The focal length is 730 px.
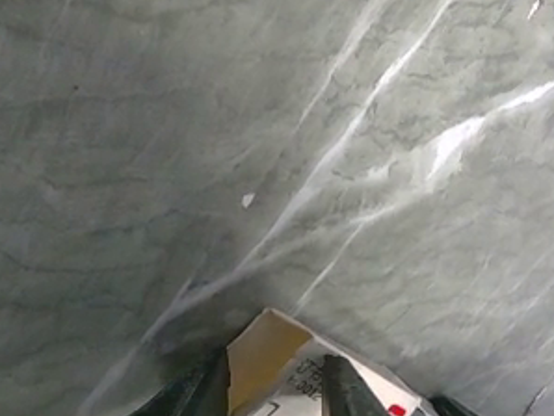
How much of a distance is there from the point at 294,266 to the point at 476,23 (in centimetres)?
5.8

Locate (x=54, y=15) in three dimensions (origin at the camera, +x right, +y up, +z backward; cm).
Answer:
(-2.9, 2.5, -10.0)

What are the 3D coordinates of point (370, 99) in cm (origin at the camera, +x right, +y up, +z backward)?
(1.7, 2.0, -13.5)

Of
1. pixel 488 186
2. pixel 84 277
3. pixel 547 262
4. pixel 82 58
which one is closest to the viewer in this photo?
pixel 82 58

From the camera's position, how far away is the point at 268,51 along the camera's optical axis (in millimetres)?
119

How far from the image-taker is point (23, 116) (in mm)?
104

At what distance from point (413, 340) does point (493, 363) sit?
44mm

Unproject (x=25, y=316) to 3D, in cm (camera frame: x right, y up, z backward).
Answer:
(-4.2, -1.8, -12.3)

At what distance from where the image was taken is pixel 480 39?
0.141 m

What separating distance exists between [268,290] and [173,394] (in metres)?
0.040

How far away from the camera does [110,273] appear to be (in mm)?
127

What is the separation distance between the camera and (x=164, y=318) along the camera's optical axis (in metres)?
0.139

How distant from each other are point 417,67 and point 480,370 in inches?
4.52

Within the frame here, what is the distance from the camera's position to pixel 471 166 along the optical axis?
6.31 inches

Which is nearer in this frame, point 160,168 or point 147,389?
point 160,168

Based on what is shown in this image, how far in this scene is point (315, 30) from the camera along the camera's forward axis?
0.398ft

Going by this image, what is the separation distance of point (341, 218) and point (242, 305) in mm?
27

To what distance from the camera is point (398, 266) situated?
0.167 meters

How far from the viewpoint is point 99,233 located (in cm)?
12.1

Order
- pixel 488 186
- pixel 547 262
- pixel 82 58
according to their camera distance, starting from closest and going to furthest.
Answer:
pixel 82 58 → pixel 488 186 → pixel 547 262

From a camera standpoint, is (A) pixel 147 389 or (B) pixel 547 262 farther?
(B) pixel 547 262

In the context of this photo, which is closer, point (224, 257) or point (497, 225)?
point (224, 257)

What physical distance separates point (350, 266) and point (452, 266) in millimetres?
34
